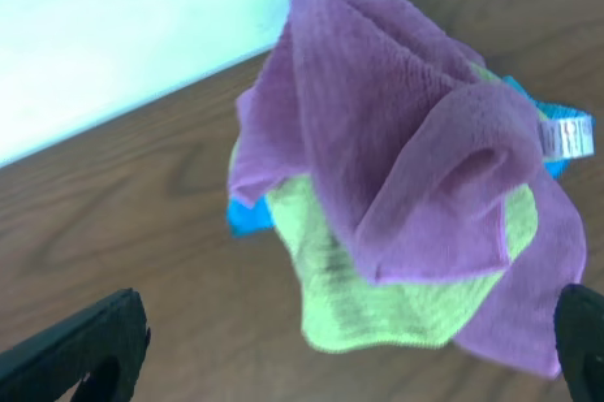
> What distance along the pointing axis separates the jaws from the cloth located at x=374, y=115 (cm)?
Approximately 17 cm.
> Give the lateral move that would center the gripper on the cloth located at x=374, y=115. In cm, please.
Looks like 2 cm right.
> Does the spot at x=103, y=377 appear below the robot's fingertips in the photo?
Yes.
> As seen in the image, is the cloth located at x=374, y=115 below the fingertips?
No.
